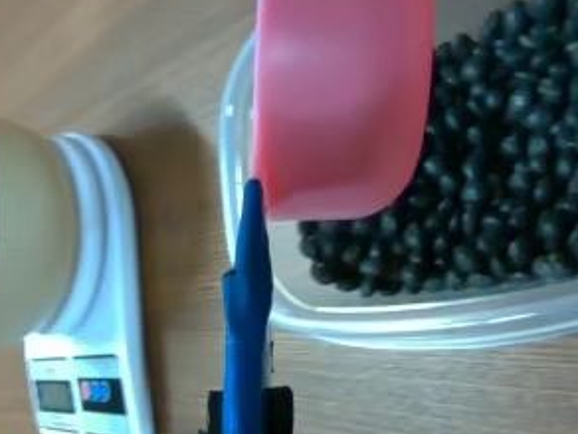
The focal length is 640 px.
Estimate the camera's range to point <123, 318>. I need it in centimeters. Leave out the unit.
40
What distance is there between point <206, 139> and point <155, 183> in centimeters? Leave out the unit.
6
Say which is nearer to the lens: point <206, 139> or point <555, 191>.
point <555, 191>
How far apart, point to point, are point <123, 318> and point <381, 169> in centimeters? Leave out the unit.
29
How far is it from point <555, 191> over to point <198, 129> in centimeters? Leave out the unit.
23
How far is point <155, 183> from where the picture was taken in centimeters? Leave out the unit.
41
